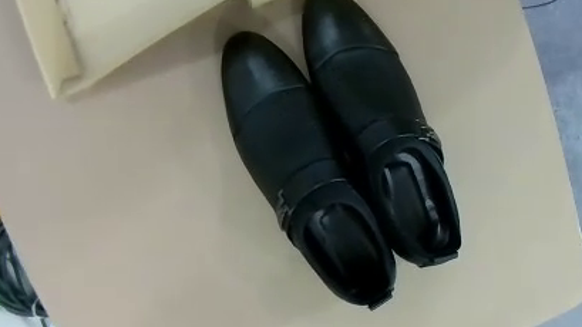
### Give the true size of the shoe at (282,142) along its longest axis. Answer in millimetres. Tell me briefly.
Best guess, 263 mm.

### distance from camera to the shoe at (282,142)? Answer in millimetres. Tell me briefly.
Roughly 436 mm from the viewpoint.

